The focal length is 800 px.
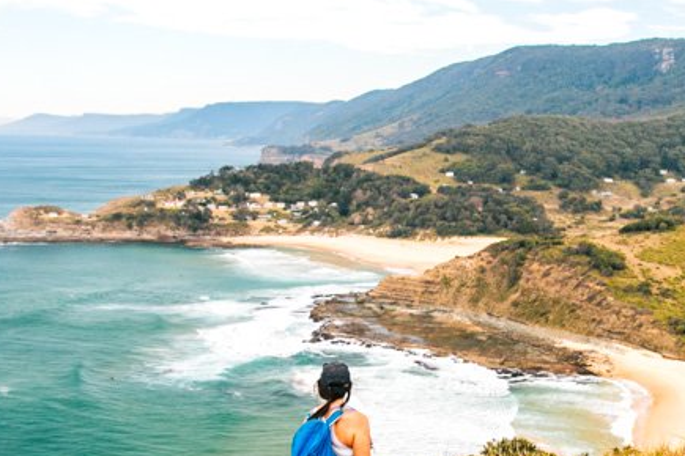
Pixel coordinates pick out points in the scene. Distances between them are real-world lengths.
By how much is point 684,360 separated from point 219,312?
125 feet

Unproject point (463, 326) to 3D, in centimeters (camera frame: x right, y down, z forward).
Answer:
(1014, 841, 6620)

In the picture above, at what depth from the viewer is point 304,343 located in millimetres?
59185

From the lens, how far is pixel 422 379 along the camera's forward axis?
168 feet

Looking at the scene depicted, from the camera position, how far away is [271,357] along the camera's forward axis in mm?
55101

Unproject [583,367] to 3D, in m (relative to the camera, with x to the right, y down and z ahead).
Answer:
(16.64, 9.76, 54.42)

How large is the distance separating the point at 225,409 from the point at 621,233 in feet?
163

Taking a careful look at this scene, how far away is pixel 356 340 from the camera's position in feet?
199

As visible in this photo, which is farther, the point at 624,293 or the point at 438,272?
the point at 438,272

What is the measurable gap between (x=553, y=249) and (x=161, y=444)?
44.2 meters

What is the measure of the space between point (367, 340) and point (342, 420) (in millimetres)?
55601

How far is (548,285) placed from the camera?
68.3 meters

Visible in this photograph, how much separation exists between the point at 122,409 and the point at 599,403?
2783 cm

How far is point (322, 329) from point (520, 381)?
57.2 feet

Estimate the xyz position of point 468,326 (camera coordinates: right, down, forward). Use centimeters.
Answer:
(1055, 842, 6626)

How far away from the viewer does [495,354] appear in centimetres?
5777

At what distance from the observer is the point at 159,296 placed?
77114 millimetres

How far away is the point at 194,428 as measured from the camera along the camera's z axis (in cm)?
4124

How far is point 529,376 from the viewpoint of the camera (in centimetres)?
5256
